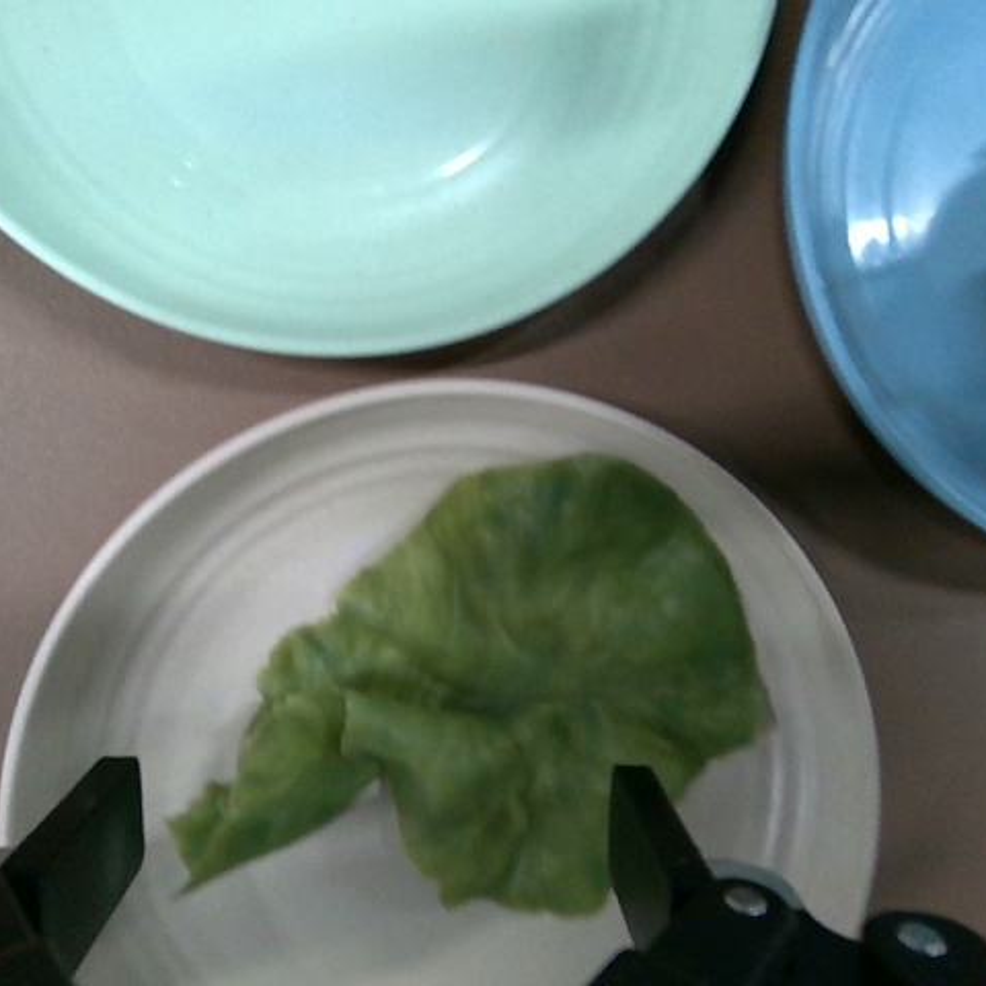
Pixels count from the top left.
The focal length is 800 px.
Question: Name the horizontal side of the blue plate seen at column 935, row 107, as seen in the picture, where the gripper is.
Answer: Left.

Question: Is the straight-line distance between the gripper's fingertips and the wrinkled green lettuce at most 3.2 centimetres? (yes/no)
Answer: No.

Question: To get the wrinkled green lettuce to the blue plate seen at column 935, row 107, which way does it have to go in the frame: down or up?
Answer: Up.

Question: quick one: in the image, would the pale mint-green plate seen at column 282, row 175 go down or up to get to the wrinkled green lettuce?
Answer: Down.

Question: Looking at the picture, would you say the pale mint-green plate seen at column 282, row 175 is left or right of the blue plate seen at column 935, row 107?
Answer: Left.

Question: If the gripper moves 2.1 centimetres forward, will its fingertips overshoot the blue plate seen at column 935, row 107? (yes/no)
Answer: No.

